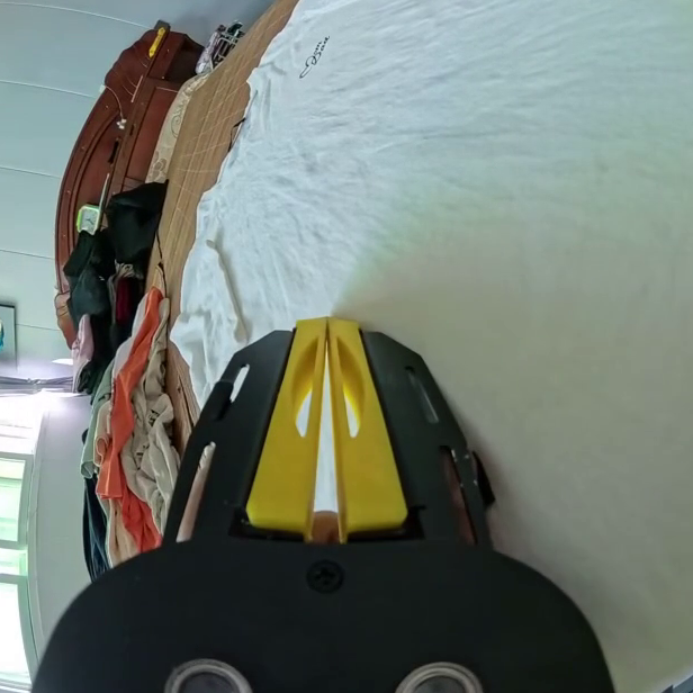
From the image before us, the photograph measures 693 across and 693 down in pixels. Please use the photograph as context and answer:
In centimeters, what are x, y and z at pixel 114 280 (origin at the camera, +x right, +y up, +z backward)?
(-111.8, 30.8, -125.5)

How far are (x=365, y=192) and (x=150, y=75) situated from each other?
6.723 feet

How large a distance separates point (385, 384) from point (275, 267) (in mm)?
169

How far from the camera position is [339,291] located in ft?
0.55

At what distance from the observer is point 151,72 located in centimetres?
113.9

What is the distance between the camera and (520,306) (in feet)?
0.30

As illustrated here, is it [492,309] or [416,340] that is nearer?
[492,309]

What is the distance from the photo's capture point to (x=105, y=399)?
0.54 metres

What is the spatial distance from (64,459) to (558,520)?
2460mm

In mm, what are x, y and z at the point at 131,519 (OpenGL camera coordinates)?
(-380, -318, -441)

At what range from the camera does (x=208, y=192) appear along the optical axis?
1.409ft

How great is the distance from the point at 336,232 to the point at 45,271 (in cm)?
246.8

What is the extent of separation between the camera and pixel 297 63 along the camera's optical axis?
252 mm

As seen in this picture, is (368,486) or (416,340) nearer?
(368,486)

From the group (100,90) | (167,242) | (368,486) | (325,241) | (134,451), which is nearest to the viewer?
(368,486)

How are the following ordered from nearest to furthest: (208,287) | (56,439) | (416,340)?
(416,340)
(208,287)
(56,439)

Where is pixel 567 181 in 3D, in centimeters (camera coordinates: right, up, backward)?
(7.0, 5.0, -7.7)

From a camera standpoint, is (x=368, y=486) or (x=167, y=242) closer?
(x=368, y=486)

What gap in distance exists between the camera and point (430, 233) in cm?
12.1

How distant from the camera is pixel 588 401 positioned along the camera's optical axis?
0.235 feet

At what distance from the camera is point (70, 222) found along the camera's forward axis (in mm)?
1413

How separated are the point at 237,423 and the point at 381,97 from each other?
18.9 centimetres

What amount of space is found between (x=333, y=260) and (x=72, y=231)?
2.23 m
